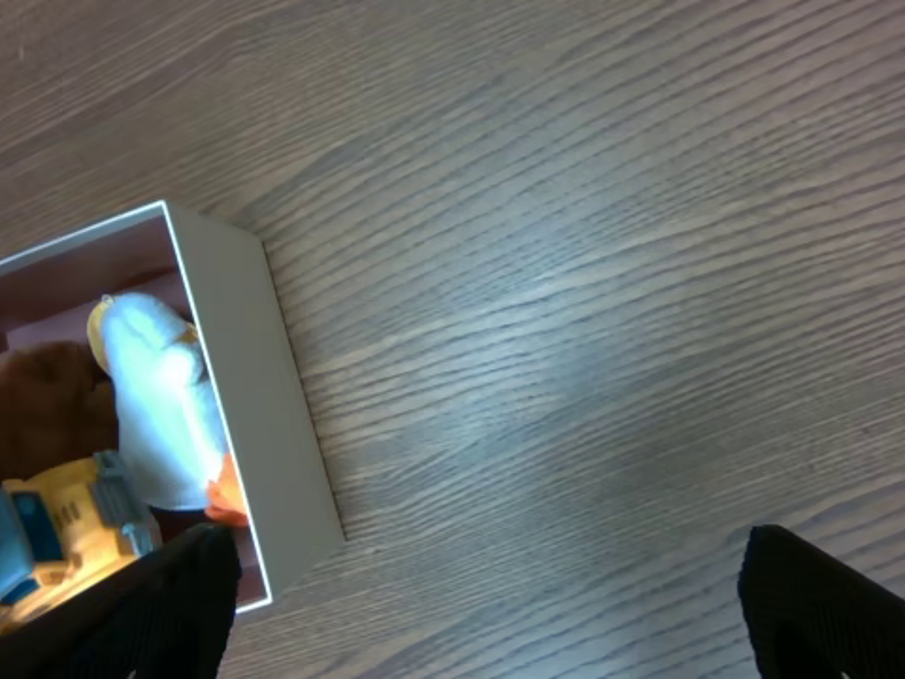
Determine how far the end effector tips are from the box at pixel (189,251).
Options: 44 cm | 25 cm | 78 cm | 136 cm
25 cm
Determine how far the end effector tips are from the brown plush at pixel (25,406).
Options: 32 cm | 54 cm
32 cm
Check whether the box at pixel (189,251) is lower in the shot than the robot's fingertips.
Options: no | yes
no
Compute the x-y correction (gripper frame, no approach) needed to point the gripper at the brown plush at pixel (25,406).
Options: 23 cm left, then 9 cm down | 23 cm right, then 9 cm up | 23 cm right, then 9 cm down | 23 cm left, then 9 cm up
23 cm left, then 9 cm down
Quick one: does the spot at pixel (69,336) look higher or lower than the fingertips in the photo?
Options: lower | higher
higher
